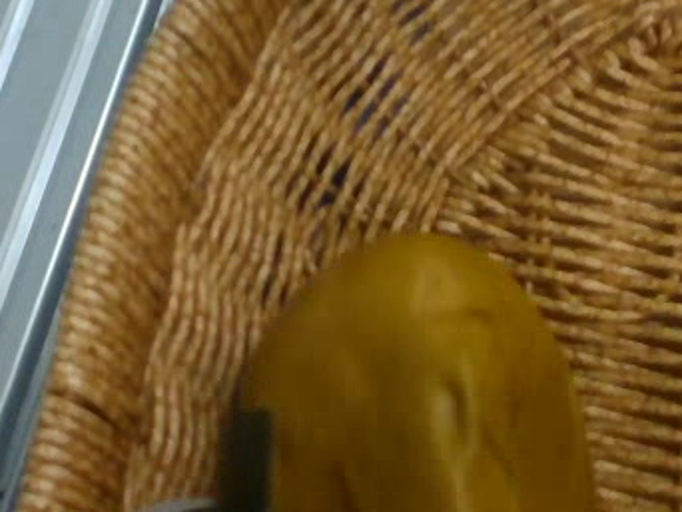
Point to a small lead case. I can't spot any small lead case.
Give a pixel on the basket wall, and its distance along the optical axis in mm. column 332, row 98, 260 mm
